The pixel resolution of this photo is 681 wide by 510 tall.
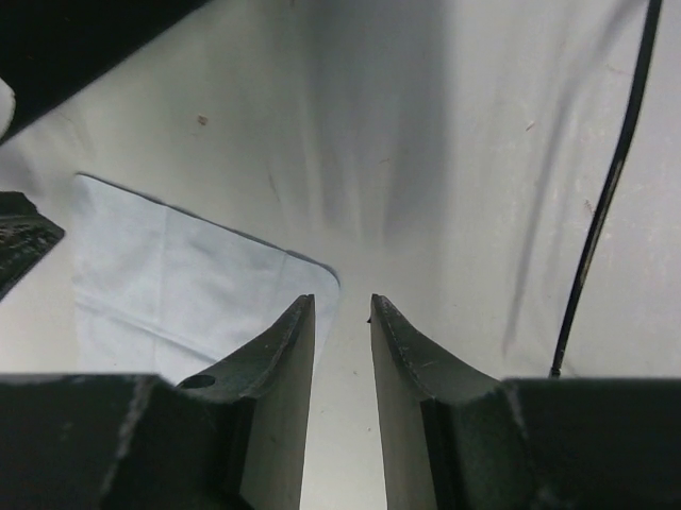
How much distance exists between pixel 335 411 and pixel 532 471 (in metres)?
0.184

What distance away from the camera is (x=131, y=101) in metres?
0.173

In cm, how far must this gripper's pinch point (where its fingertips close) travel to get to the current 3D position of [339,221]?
3.6

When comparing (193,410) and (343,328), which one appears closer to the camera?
(193,410)

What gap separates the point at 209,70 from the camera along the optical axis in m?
0.159

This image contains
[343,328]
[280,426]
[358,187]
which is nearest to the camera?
[280,426]

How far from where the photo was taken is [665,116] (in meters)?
0.123

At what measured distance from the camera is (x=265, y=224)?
177mm

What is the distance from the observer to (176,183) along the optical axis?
182 millimetres

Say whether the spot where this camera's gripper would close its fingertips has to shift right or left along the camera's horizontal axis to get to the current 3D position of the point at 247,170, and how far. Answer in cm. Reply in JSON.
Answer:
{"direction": "left", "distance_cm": 3.9}

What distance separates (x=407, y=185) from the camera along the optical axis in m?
0.153

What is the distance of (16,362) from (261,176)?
22.9cm

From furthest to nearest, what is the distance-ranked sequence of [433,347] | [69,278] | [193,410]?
[69,278]
[433,347]
[193,410]

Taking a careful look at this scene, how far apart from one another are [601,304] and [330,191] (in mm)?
108

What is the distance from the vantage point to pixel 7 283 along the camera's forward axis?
6.56 inches

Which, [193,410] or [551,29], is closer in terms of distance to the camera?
[193,410]

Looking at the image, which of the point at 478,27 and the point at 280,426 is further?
the point at 478,27

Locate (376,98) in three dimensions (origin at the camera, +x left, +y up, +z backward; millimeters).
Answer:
(-11, 56, -145)

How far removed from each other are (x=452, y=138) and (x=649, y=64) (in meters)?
0.059

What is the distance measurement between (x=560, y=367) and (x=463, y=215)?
72mm

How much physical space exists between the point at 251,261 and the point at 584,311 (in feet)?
0.443

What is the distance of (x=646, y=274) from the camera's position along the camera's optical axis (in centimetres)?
14.0

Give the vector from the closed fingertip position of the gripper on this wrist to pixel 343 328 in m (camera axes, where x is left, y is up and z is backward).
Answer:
(0.000, -0.015, -0.035)

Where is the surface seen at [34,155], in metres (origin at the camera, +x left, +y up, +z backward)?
(0.151, 0.050, -0.200)

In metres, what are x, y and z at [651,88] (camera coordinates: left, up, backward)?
(-0.090, 0.050, -0.122)

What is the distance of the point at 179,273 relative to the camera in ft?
0.656

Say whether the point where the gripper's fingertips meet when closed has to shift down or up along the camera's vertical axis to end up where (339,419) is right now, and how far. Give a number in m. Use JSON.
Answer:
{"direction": "down", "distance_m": 0.063}
